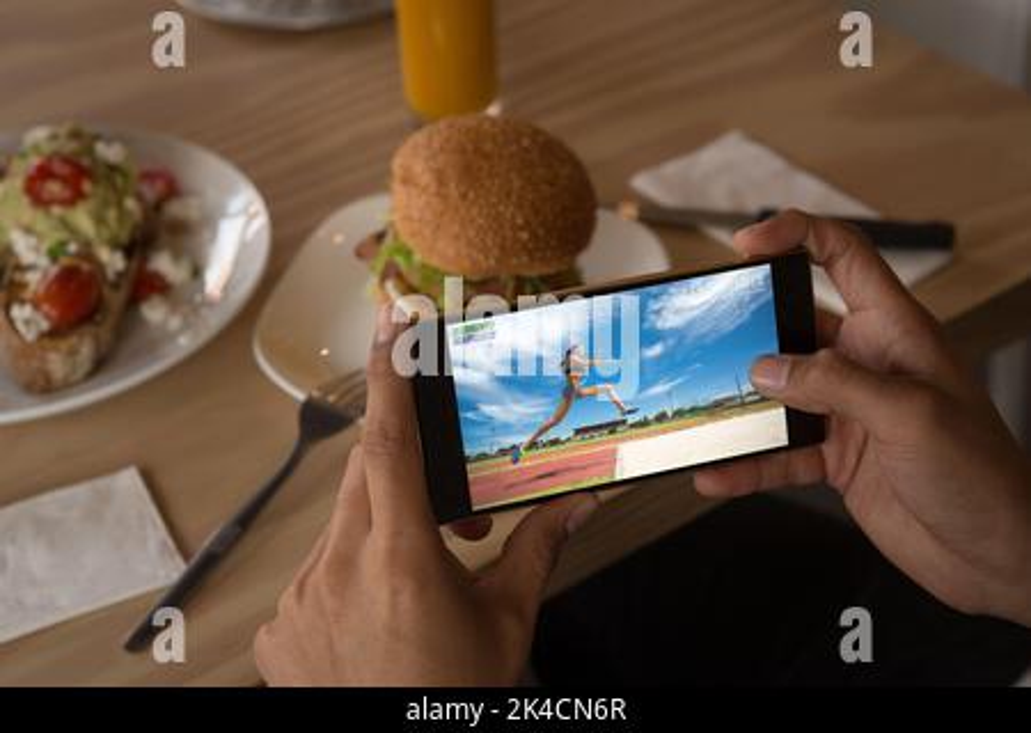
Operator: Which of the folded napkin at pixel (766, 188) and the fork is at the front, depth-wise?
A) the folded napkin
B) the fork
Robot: B
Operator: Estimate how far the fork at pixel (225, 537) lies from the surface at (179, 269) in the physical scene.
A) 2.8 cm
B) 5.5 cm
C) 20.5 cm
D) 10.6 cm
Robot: C
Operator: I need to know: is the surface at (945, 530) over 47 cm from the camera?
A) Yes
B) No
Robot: A
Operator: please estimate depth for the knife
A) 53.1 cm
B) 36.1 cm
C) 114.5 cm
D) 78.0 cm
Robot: C
